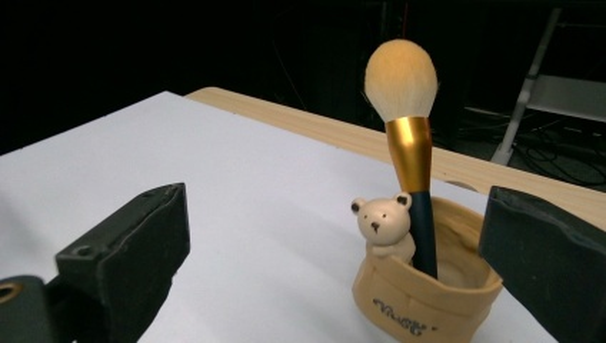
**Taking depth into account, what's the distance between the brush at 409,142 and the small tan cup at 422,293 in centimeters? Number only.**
8.5

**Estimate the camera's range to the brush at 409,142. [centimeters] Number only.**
18.5

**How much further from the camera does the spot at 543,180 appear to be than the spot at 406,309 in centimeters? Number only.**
17.9

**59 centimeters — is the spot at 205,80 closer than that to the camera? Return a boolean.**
False

